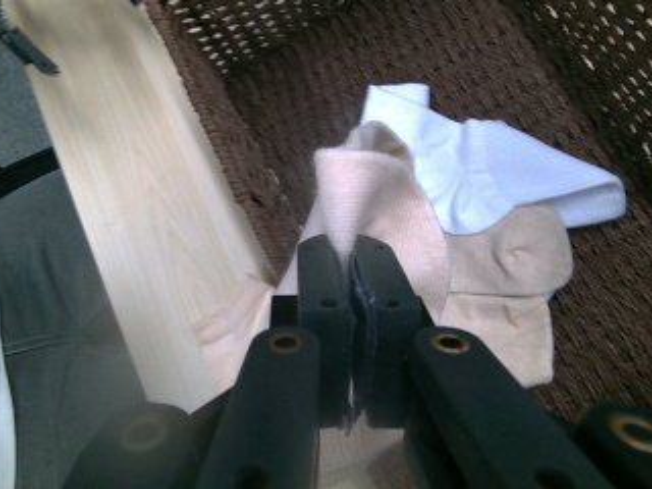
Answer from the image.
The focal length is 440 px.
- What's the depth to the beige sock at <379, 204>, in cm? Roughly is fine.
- 13 cm
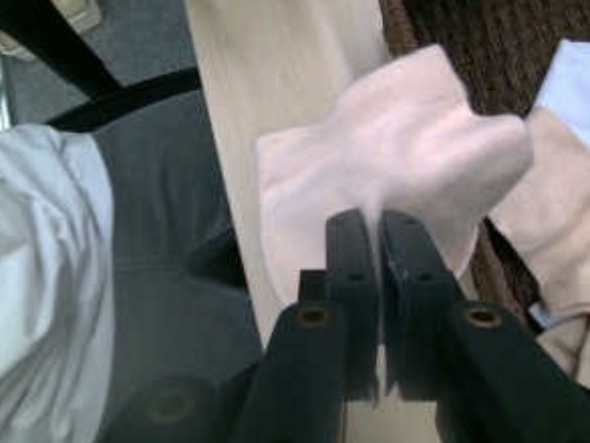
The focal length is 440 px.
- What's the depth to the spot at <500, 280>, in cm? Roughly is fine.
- 19 cm
